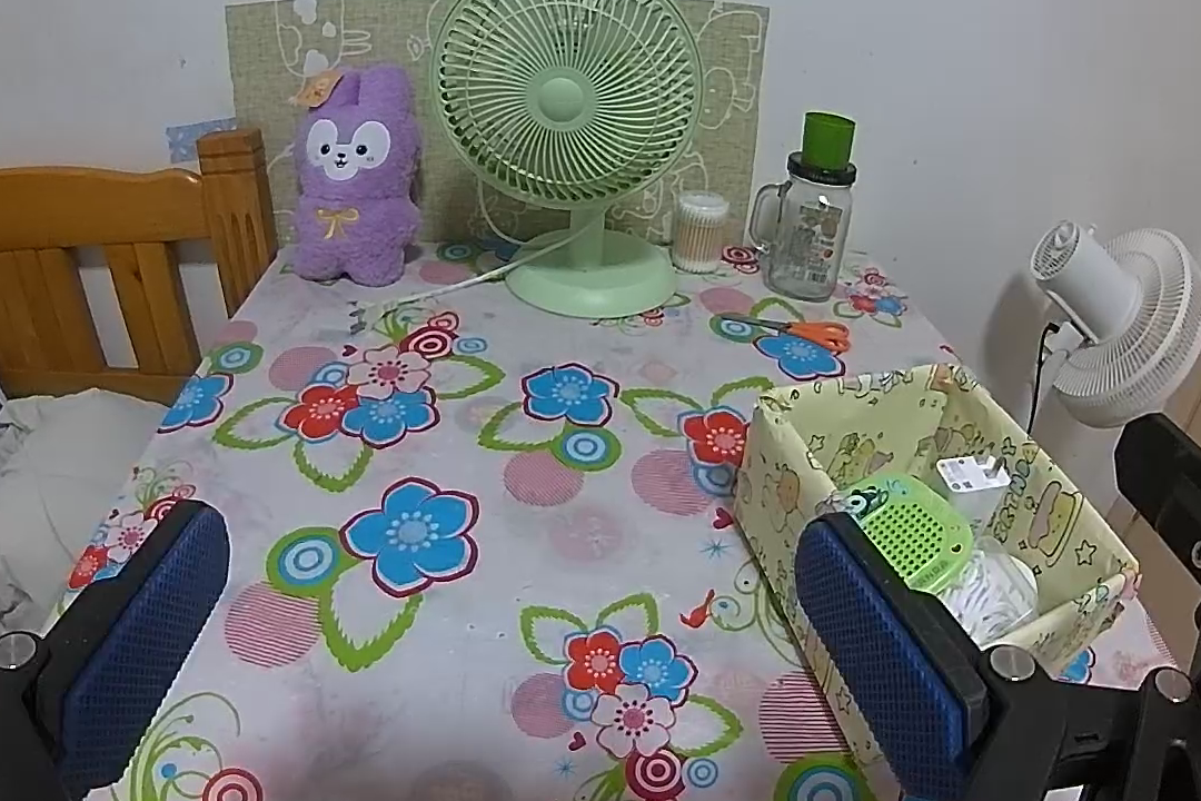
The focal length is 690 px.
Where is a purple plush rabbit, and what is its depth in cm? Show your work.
Location: (355, 179)
Edges: (294, 172), (417, 175)
Size in pixels = sqrt((417 - 294)**2 + (175 - 172)**2) = 123 px
Real size ~ 12.6 cm
Distance from the camera = focal length * real size / size in pixels = 690 * 12.6 / 123 = 70.7 cm
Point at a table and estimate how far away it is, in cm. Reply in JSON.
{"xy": [456, 658], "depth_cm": 31.9}
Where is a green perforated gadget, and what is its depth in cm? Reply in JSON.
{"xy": [906, 524], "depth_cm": 29.7}
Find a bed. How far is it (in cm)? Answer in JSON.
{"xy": [11, 257], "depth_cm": 74.1}
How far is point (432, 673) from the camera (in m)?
0.311
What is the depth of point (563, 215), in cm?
77.7
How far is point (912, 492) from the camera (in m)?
0.311
